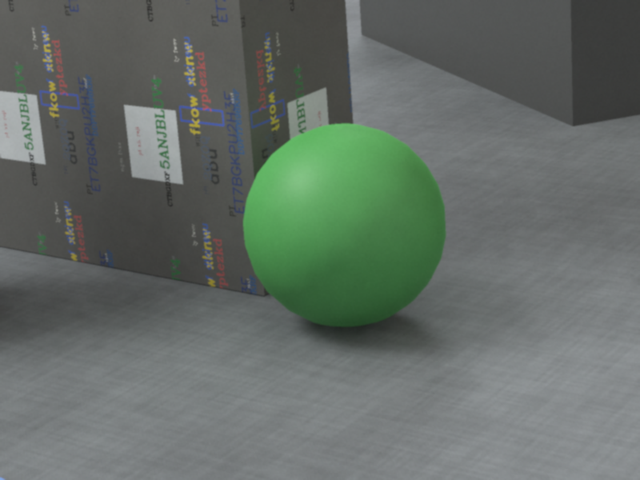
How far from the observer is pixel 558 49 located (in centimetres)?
74.1

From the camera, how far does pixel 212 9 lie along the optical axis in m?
0.53

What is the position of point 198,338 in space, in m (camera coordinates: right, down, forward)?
(-0.040, 0.033, 0.525)

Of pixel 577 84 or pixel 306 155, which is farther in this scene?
pixel 577 84

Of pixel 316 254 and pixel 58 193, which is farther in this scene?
pixel 58 193

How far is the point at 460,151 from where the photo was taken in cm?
71.4

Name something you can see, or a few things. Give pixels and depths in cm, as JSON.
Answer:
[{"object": "ball", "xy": [345, 225], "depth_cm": 48.7}]

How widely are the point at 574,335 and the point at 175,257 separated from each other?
6.03 inches

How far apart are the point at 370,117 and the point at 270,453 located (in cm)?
36.4

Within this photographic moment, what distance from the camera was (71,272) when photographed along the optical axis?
0.60m

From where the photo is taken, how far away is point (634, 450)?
0.43m

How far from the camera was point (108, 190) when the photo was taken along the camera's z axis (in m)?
0.58

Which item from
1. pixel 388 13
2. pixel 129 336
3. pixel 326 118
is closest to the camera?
pixel 129 336

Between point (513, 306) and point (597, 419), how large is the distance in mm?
91

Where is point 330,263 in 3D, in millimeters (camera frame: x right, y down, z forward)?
(3, 7, 490)

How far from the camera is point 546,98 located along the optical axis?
761mm

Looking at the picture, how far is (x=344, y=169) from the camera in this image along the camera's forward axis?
49.2 cm

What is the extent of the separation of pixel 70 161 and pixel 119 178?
24mm
